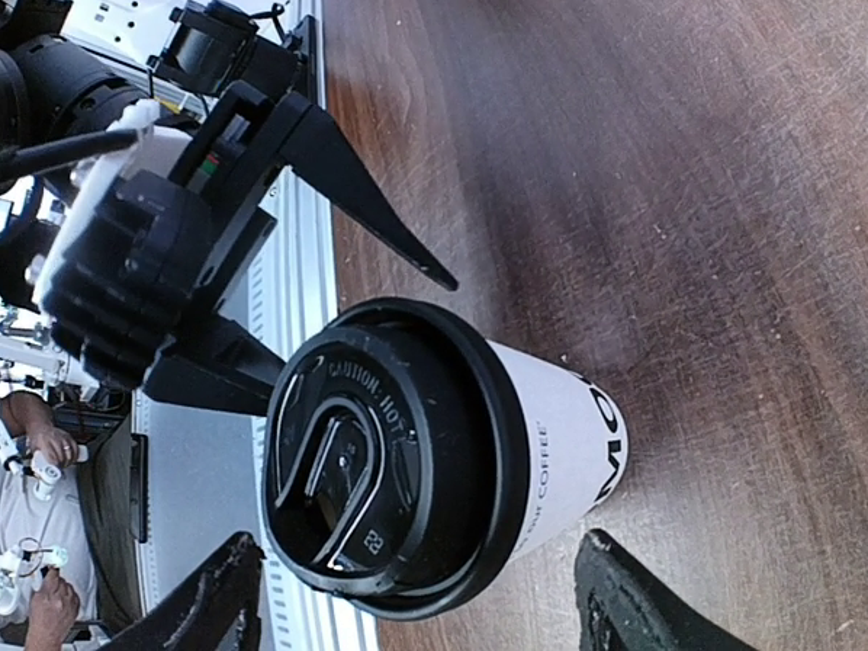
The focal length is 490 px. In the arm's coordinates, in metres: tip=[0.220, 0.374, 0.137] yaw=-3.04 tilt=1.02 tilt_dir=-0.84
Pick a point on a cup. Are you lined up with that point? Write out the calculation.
Cup: pixel (434, 451)
Where the gripper would land if lowered vertically: (442, 557)
Offset right in the image: about 0.003 m
Offset up in the image: about 0.024 m
Image right, in the arm's axes = (cos(yaw), sin(yaw)) = (cos(-3.04), sin(-3.04)) = (-0.995, -0.101)
Image up, in the arm's axes = (-sin(yaw), cos(yaw)) = (0.101, -0.995)
Move = offset right * image right + offset up * image up = 0.003 * (-0.995, -0.101) + 0.024 * (0.101, -0.995) = (-0.001, -0.024) m
Target = tip + move = (0.220, 0.374) + (-0.001, -0.024) = (0.219, 0.350) m
Distance to move = sqrt((-0.001)^2 + (-0.024)^2) = 0.024 m
Lined up (within 0.02 m)? 0.024 >= 0.02, so no
